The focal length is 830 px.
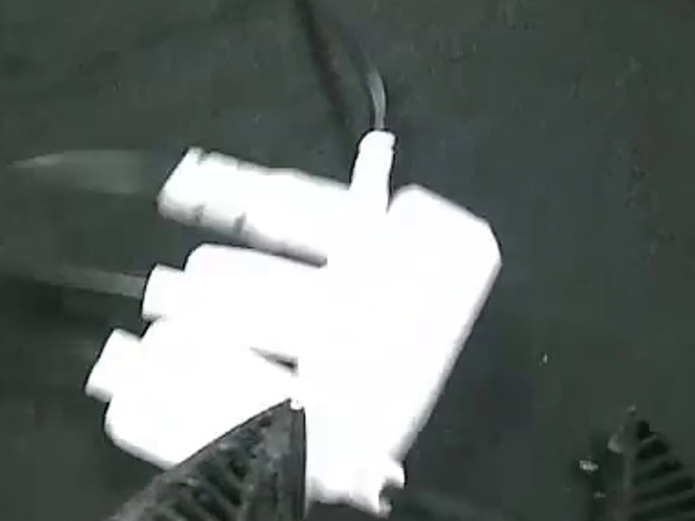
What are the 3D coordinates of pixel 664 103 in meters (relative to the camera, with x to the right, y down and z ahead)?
(0.096, -0.047, 0.252)

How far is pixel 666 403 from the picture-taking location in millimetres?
234

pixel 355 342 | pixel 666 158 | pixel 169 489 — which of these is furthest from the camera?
pixel 666 158

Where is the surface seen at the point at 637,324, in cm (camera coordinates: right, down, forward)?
(8.4, 1.8, 23.7)

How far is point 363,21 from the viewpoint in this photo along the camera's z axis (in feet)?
0.78

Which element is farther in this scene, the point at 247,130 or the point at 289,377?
the point at 247,130

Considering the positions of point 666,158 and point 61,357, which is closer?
point 61,357

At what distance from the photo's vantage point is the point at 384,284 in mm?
196

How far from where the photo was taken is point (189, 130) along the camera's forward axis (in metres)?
0.22

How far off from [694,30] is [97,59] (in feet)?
0.58

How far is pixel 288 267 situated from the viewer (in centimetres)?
20.2

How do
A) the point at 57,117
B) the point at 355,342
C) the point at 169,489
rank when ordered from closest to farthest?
the point at 169,489 < the point at 355,342 < the point at 57,117

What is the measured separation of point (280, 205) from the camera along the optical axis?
0.719ft

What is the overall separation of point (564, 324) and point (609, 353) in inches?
0.63

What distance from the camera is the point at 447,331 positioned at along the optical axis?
0.628ft

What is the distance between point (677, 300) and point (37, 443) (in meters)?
0.18

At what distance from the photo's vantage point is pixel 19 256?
0.21 m

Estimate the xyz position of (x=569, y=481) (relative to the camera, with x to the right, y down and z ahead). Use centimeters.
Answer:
(6.1, 6.1, 22.4)

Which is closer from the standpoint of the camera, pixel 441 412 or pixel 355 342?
pixel 355 342

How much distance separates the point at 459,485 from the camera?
21.8 cm

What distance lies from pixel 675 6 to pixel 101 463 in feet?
0.70

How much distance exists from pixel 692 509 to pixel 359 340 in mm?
98

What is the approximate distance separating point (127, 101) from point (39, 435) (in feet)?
0.29
